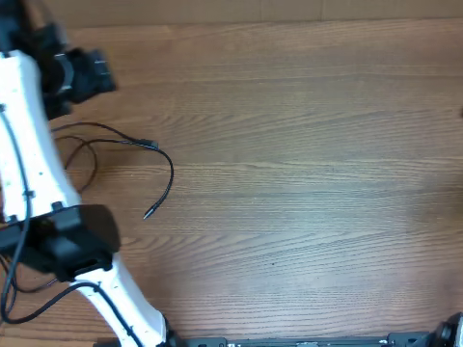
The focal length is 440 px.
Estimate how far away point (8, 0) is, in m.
0.538
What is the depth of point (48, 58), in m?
0.576
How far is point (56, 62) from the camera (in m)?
0.593
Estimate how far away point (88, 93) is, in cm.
64.6
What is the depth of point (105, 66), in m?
0.657
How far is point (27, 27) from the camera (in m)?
0.510
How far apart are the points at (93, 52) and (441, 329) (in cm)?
70.3
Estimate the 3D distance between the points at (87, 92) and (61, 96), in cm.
3.5
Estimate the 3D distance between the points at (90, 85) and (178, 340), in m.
0.427
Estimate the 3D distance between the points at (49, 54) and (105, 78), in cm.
8.5
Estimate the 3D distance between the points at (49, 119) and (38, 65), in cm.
13.3
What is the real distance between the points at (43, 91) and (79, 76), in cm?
5.9
